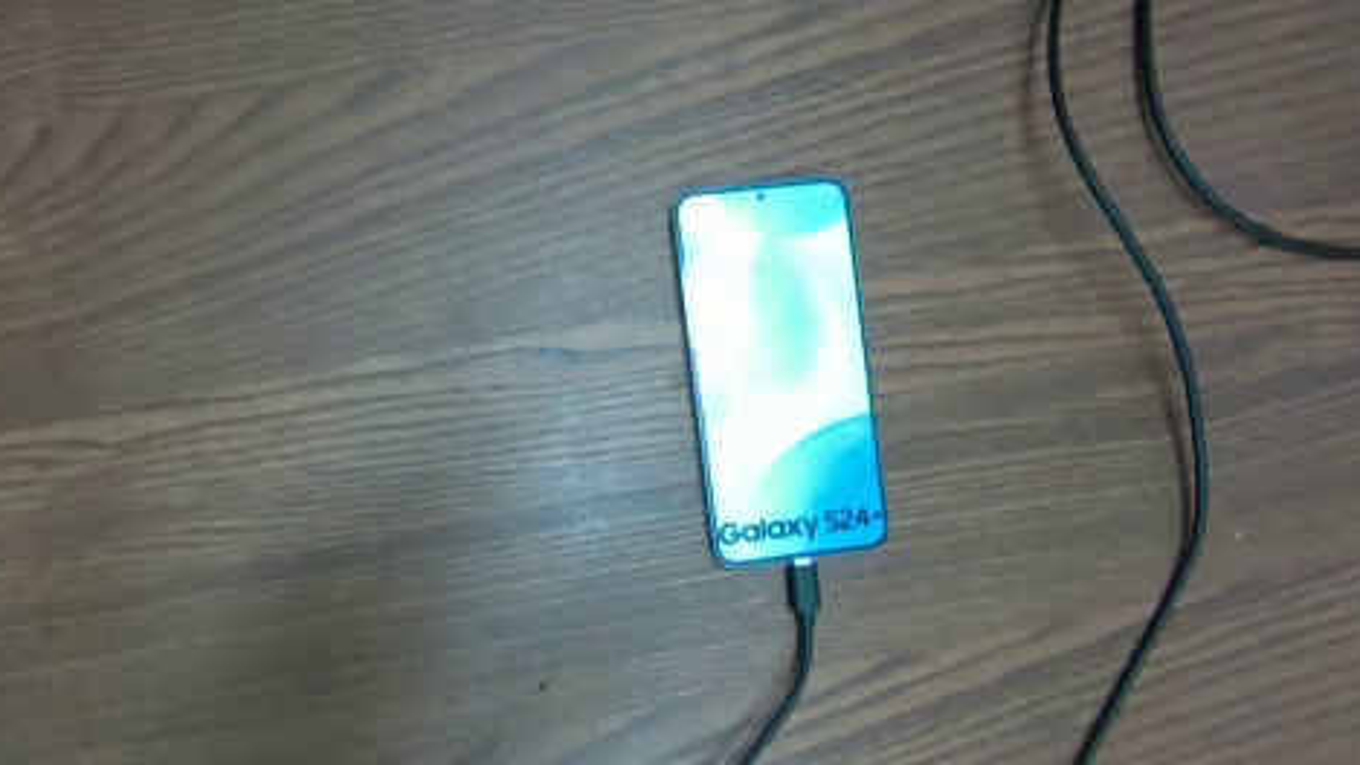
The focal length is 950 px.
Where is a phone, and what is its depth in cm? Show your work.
Pixel: (761, 233)
Edges: (758, 186), (801, 555)
Size in pixels = sqrt((801 - 758)**2 + (555 - 186)**2) = 371 px
Physical size ~ 15.6 cm
Distance from the camera = focal length * physical size / size in pixels = 950 * 15.6 / 371 = 39.9 cm
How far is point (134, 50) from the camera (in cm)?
38.6
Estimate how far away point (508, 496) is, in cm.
39.7
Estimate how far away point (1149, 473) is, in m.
0.417
